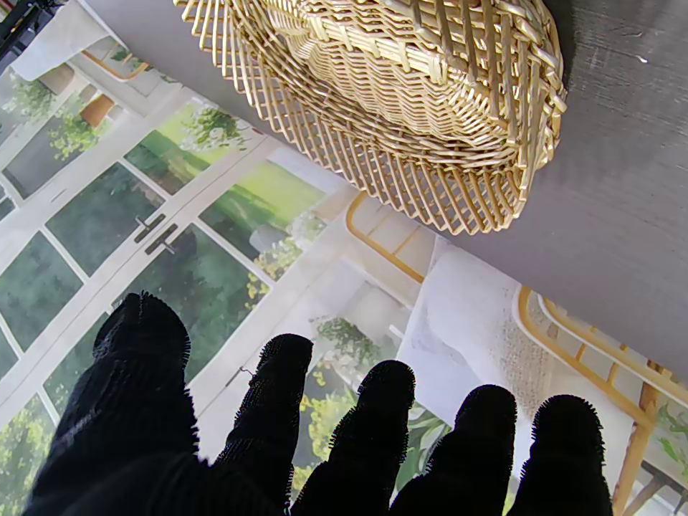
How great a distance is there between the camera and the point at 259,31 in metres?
0.342

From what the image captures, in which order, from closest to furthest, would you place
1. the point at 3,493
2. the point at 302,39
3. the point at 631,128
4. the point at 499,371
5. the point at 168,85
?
the point at 631,128, the point at 302,39, the point at 499,371, the point at 3,493, the point at 168,85

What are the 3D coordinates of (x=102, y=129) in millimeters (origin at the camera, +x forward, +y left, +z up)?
(883, 559, 297)

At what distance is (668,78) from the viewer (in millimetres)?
192

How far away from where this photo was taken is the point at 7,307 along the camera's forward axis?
0.738 m

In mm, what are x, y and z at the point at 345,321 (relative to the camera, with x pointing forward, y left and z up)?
(574, -2, -94)

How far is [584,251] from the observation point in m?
0.359

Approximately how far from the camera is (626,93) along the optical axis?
0.700ft

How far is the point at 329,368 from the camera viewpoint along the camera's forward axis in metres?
0.555

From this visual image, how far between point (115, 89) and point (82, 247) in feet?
1.382

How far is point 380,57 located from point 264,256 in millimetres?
415

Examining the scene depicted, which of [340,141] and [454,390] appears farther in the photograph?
[454,390]

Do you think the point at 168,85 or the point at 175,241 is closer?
the point at 175,241

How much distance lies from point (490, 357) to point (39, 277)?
0.840 m

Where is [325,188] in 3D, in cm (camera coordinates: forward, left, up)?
(67.8, 3.3, 11.9)

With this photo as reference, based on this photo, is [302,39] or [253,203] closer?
[302,39]

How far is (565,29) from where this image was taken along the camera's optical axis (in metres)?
0.206

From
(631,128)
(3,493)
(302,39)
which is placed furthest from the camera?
(3,493)

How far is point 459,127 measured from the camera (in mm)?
303

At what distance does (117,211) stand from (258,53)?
0.569 m

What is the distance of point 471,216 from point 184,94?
791 millimetres

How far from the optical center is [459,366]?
1.678 ft

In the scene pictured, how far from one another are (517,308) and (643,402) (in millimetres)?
160
